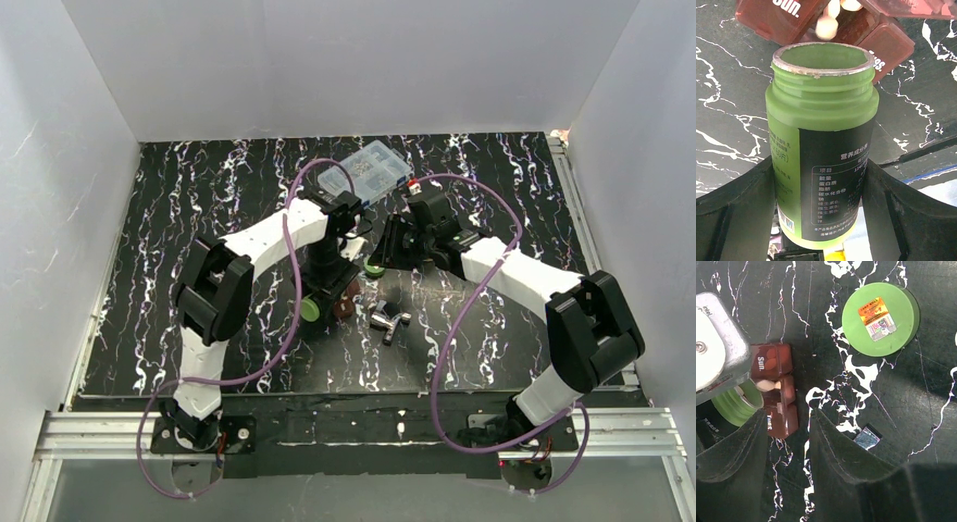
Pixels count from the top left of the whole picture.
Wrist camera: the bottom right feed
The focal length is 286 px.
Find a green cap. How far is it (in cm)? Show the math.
Location: (880, 318)
Opposite edges: (842, 319), (919, 319)
Size in pixels = 919 - 842 = 77 px
Actual size ~ 5.0 cm
Depth = focal length * actual size / size in pixels = 286 * 5.0 / 77 = 18.6 cm
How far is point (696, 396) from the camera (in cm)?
12.4
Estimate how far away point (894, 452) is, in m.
0.22
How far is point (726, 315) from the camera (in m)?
0.13
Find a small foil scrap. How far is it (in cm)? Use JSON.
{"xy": [868, 438], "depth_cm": 22.6}
